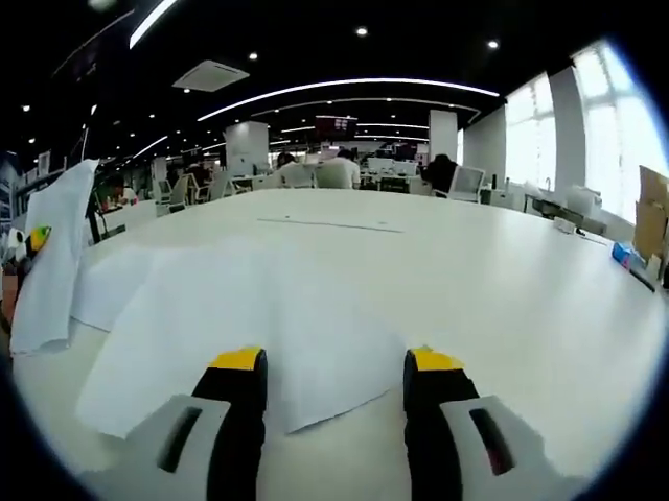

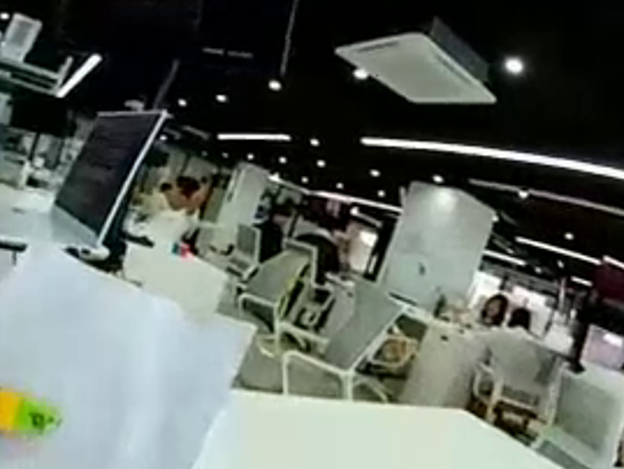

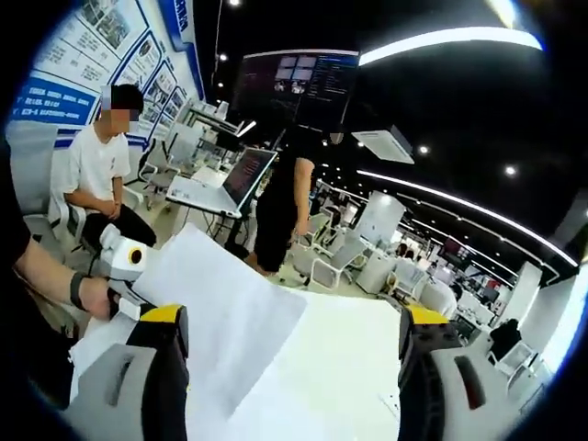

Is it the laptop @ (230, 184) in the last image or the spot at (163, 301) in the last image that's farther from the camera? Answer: the laptop @ (230, 184) in the last image
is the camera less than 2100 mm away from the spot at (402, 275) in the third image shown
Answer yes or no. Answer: no
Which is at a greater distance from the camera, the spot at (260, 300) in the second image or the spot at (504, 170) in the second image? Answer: the spot at (504, 170) in the second image
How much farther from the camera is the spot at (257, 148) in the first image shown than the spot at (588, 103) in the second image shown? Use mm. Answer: 1624 mm
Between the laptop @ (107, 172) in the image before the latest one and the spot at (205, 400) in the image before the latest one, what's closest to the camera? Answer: the spot at (205, 400) in the image before the latest one
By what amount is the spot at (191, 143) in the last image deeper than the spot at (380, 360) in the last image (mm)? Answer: roughly 3475 mm
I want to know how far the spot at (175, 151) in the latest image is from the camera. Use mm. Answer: roughly 3538 mm
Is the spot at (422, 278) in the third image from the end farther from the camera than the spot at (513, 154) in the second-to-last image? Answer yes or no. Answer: no
